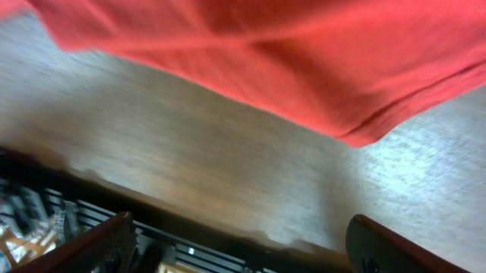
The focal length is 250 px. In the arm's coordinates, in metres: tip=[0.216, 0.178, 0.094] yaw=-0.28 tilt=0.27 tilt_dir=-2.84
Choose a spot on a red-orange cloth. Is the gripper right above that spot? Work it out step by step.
Red-orange cloth: pixel (345, 64)
Spot straight below the gripper: (273, 110)
Error right in the picture ≈ 0.041 m
Error up in the picture ≈ 0.036 m
Picture right, in the arm's axes = (cos(yaw), sin(yaw)) = (cos(-0.28), sin(-0.28)) = (0.961, -0.276)
Picture up, in the arm's axes = (-sin(yaw), cos(yaw)) = (0.276, 0.961)
Move = error right × picture right + error up × picture up = 0.041 × (0.961, -0.276) + 0.036 × (0.276, 0.961) = (0.049, 0.023) m
Target = tip + move = (0.216, 0.178) + (0.049, 0.023) = (0.265, 0.201) m
Distance to move = √(0.049² + 0.023²) = 0.054 m
Lined up (within 0.02 m)? 0.054 ≥ 0.02, so no
